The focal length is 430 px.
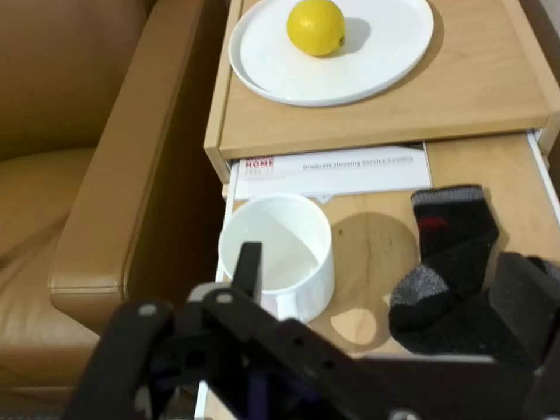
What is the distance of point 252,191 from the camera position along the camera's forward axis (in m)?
0.499

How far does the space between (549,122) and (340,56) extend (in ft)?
0.837

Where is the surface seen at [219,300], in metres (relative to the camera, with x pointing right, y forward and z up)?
(-0.016, 0.113, -0.024)

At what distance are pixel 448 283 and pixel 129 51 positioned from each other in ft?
2.371

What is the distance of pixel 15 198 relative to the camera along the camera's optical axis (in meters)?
0.908

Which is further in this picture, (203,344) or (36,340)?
(36,340)

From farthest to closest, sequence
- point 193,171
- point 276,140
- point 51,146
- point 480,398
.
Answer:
1. point 51,146
2. point 193,171
3. point 276,140
4. point 480,398

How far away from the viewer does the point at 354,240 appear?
43.8cm

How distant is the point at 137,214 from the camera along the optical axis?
51.9 centimetres

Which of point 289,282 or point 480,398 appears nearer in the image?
point 480,398

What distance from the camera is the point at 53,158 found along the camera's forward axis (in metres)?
0.954

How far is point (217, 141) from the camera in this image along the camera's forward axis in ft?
1.664

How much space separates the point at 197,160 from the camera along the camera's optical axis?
0.648 m

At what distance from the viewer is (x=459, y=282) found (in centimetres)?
37.3

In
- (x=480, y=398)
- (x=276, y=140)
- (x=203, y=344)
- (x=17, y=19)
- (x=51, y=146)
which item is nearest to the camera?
(x=480, y=398)

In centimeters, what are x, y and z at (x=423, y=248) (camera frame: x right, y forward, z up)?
(13.9, 40.7, -3.8)

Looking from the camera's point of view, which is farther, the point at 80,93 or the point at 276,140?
the point at 80,93

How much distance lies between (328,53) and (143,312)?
1.665 feet

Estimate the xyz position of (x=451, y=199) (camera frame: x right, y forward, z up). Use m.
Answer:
(0.176, 0.428, 0.010)

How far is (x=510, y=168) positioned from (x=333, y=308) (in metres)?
0.244

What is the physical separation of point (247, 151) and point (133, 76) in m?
0.271

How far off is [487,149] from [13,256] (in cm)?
81.2

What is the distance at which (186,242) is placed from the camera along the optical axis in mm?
599
